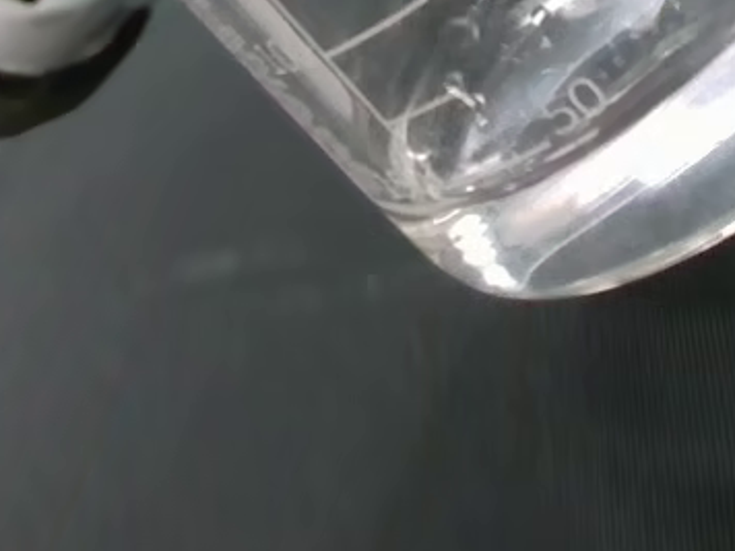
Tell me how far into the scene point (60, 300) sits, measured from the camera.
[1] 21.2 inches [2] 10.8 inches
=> 2
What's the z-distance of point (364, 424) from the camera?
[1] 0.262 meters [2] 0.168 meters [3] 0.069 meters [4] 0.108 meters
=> 2
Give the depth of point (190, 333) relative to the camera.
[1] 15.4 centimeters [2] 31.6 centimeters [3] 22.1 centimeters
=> 3
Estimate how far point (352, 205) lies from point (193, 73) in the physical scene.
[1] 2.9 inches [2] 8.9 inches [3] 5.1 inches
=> 3
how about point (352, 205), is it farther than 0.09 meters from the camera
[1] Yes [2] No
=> 1
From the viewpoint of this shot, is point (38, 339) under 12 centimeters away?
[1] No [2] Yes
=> 1
